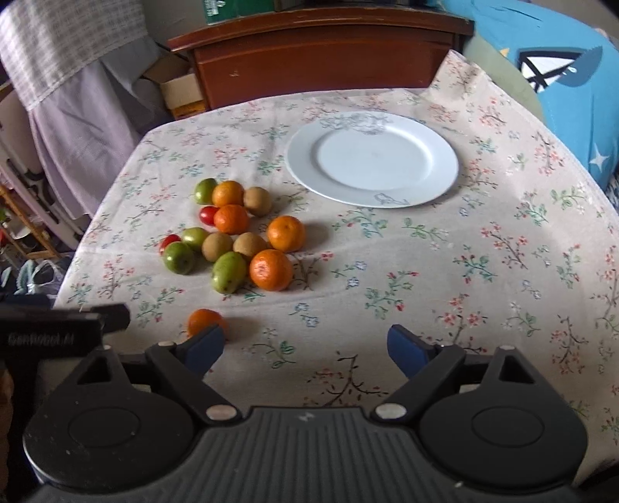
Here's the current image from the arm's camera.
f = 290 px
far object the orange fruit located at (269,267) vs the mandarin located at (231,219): the mandarin
